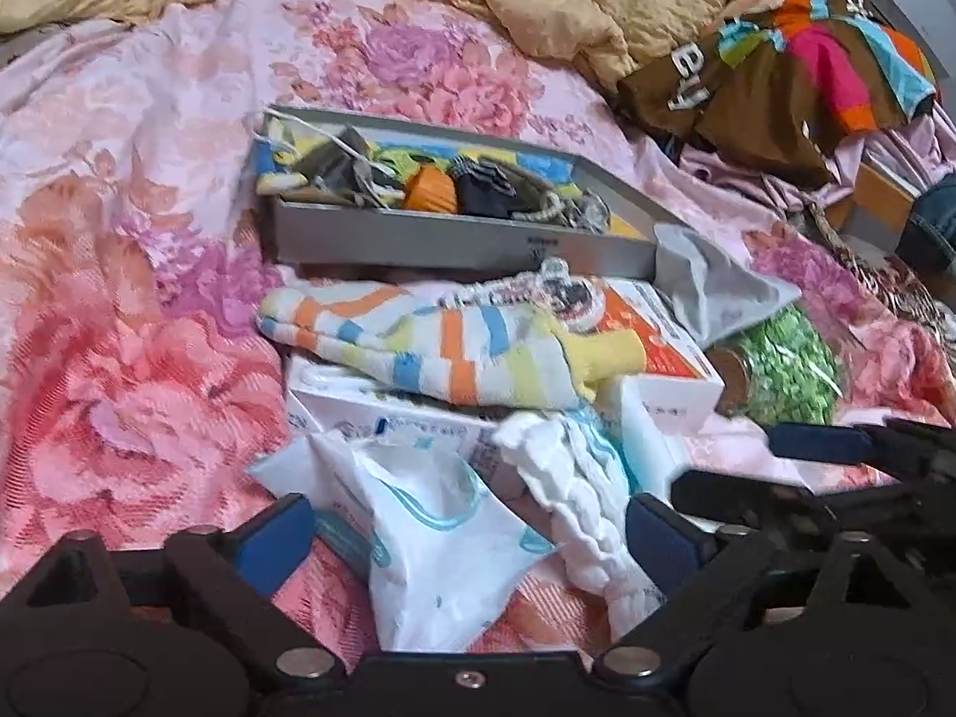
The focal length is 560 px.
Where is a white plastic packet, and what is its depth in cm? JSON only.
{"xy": [445, 551], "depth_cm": 14.7}
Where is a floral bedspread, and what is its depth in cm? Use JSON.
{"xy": [68, 362], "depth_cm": 16.0}
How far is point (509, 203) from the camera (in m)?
0.397
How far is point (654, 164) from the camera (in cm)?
67.9
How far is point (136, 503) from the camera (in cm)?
13.9
